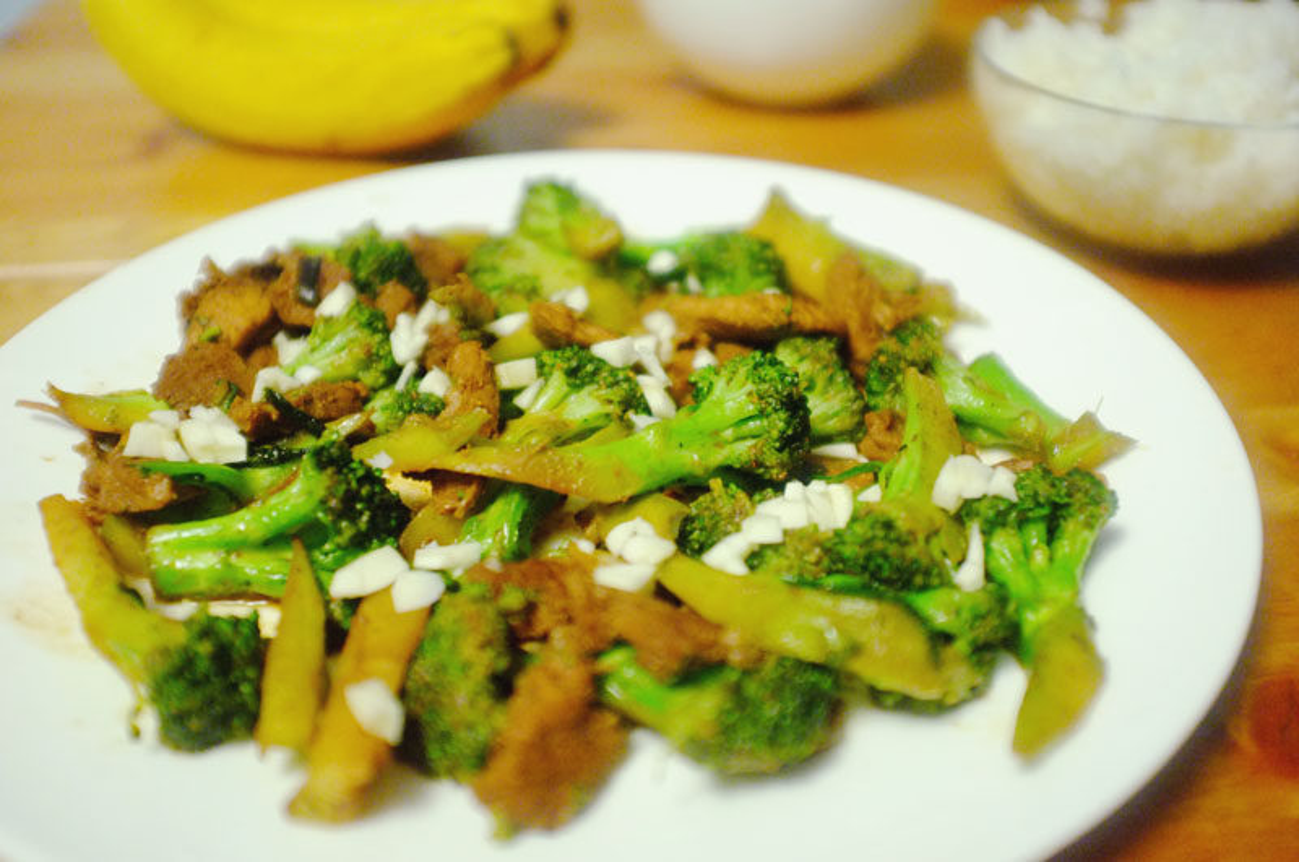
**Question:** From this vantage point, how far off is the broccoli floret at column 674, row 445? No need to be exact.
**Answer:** About 27 cm

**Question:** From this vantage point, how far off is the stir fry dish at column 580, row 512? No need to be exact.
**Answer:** About 28 cm

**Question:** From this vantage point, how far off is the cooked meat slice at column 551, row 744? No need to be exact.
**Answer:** About 22 cm

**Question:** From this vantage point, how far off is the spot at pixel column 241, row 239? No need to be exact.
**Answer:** About 35 cm

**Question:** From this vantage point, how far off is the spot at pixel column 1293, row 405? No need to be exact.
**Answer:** About 33 cm

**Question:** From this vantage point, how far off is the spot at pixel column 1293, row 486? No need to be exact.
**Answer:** About 30 cm

